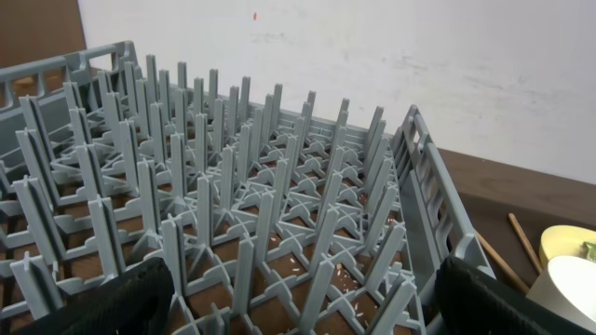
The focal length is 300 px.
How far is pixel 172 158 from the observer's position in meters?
0.301

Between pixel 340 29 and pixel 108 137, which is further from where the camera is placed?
pixel 340 29

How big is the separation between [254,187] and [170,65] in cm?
40.1

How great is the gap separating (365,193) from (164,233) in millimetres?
268

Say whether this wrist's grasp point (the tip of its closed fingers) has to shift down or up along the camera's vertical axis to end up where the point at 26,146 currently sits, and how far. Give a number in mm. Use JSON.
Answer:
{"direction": "up", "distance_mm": 52}

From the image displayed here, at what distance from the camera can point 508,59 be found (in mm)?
519

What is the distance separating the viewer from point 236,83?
61.4cm

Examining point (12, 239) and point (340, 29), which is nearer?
point (12, 239)

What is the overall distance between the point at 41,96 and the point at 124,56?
0.496 feet

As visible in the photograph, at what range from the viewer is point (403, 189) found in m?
0.389

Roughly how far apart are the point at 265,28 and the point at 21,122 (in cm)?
38.7

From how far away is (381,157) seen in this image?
0.392 metres

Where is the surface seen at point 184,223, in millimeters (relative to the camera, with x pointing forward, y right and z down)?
(297, -114, 55)

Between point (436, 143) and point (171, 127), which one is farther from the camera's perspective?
point (436, 143)

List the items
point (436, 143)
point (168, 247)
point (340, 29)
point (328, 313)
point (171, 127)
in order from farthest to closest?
point (436, 143), point (340, 29), point (171, 127), point (328, 313), point (168, 247)

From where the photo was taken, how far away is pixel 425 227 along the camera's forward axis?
30.3 centimetres

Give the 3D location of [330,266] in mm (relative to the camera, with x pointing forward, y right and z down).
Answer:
(186, 18, 61)

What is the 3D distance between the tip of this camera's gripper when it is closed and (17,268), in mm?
158

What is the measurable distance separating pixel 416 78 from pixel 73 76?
54.6 centimetres

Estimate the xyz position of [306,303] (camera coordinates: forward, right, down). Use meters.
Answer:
(0.212, 0.004, 0.096)

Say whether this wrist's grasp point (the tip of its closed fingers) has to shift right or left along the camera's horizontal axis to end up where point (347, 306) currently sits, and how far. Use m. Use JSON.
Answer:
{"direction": "right", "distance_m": 0.040}

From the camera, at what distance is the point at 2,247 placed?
250 mm

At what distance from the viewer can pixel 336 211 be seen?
235 millimetres

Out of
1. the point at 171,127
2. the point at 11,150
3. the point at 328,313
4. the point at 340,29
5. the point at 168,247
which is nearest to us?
the point at 168,247

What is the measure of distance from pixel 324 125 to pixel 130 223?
0.327 meters

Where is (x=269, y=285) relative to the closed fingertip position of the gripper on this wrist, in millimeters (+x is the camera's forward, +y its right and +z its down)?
(165, -26, 68)

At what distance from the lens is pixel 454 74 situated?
545mm
